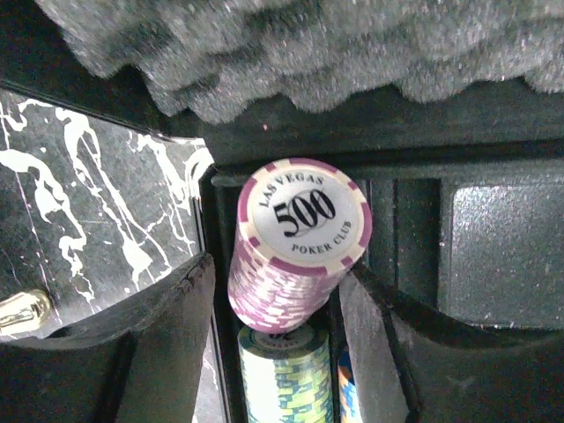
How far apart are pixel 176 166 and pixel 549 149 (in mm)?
154

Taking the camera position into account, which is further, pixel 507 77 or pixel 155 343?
pixel 507 77

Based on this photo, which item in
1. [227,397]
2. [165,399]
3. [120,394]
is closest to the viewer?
[120,394]

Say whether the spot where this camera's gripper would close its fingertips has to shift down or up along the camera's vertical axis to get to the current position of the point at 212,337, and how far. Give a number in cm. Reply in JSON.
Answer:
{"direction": "down", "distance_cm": 3.6}

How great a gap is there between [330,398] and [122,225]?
138 millimetres

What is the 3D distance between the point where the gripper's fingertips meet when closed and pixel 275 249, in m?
0.046

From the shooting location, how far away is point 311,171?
0.114 meters

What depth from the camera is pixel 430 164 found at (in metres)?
0.124

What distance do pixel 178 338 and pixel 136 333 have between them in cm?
2.7

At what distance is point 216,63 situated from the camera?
0.105 metres

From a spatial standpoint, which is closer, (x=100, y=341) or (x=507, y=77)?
(x=100, y=341)

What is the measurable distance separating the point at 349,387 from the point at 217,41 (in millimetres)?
134

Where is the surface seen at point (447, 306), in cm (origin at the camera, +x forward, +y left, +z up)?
(16.9, -7.4, -4.2)

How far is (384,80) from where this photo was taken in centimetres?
10.9

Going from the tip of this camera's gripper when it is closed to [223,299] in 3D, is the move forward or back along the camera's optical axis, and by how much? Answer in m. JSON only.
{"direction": "forward", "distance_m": 0.019}

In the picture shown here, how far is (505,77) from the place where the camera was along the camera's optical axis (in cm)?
10.1

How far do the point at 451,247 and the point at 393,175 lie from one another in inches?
2.25

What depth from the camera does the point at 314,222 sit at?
10.8 cm

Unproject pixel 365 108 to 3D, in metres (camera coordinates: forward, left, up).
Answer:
(0.124, -0.027, 0.033)

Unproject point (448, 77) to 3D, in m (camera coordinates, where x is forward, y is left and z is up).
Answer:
(0.110, -0.048, 0.039)

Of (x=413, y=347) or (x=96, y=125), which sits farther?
(x=96, y=125)

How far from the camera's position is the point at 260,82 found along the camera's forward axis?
0.111m

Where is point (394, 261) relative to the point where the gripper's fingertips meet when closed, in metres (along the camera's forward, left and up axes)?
(0.014, -0.051, -0.002)

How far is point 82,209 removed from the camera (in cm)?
20.9

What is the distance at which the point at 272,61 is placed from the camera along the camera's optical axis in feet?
0.318

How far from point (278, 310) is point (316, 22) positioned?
0.086 meters

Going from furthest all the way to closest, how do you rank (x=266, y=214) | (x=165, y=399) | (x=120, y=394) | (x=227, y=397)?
1. (x=227, y=397)
2. (x=266, y=214)
3. (x=165, y=399)
4. (x=120, y=394)
